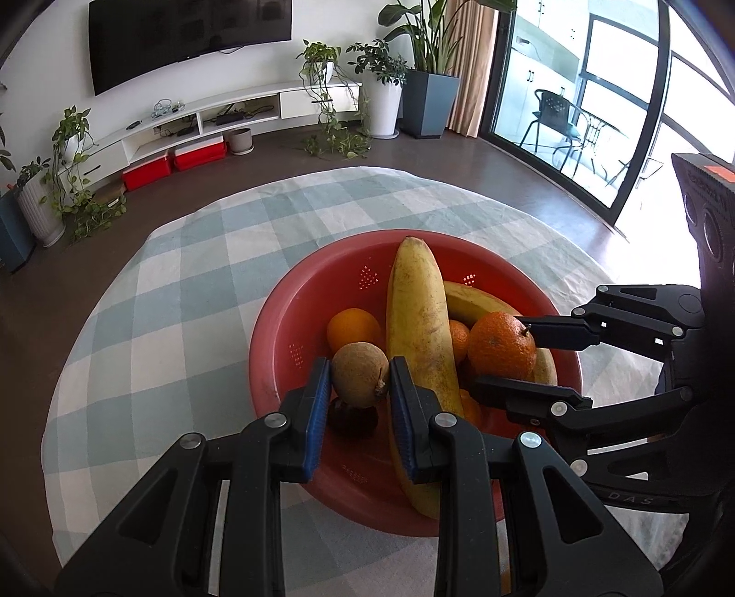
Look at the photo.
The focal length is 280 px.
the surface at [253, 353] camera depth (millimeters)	132
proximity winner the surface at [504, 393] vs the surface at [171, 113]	surface at [504, 393]
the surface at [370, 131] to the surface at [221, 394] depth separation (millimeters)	1617
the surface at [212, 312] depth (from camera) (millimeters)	214
